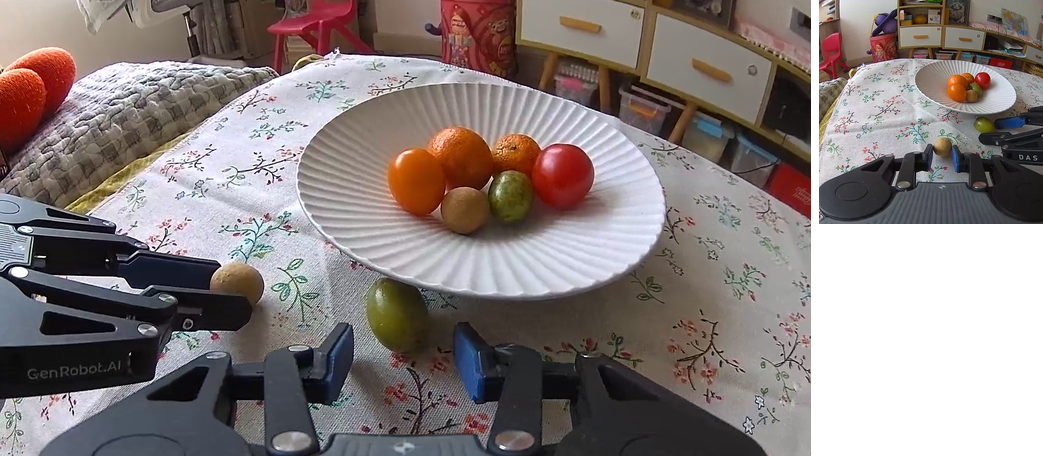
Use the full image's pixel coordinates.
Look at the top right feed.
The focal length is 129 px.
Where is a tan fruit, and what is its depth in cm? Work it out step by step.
Position in the image: (942, 146)
Edges: (942, 137), (942, 157)
Size in pixels = 157 - 137 = 20 px
Actual size ~ 2.5 cm
Depth = focal length * actual size / size in pixels = 129 * 2.5 / 20 = 16.1 cm
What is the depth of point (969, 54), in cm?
113.9
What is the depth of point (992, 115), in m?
0.236
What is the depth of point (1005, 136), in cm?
14.1
